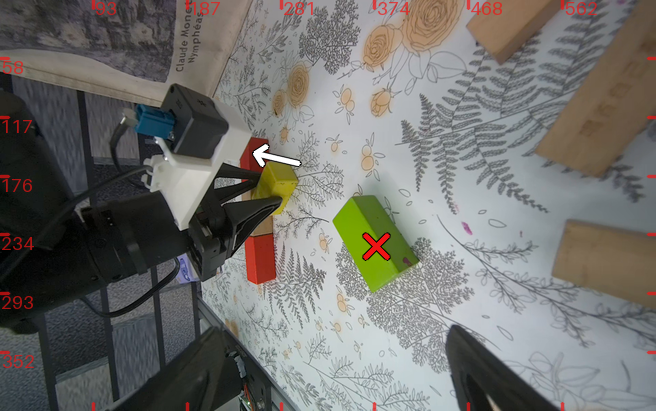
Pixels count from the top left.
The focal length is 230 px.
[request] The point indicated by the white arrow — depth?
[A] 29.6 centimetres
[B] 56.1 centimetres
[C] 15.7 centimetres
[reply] [A]
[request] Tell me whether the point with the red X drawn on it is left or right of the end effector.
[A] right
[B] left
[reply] [A]
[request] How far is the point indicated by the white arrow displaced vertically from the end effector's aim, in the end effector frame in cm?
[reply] up 1.3 centimetres
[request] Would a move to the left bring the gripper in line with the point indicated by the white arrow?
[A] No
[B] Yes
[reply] [B]
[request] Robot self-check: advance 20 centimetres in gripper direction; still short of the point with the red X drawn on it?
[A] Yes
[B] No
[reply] [B]
